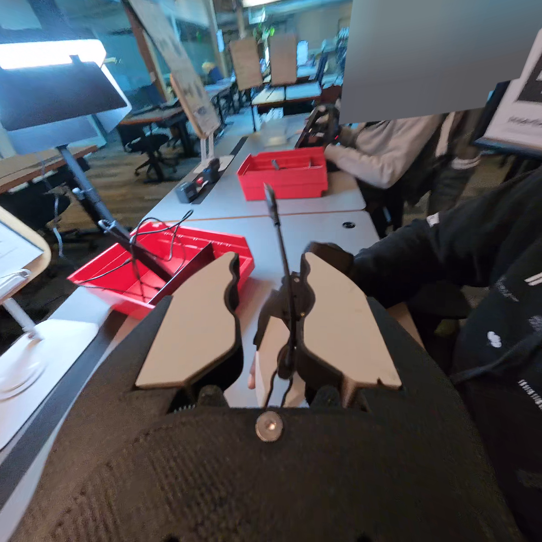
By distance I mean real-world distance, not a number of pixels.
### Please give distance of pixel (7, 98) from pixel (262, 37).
Between pixel (7, 98) and pixel (262, 37), the distance is 652.4cm.

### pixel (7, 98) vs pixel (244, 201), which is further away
Of pixel (7, 98) and pixel (244, 201), the one with the larger depth is pixel (244, 201).

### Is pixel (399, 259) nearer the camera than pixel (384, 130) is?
Yes

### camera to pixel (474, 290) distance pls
The distance from the camera to pixel (474, 290) is 122.4cm.

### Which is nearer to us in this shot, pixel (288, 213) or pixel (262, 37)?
Between pixel (262, 37) and pixel (288, 213), the nearer to the camera turns out to be pixel (288, 213).

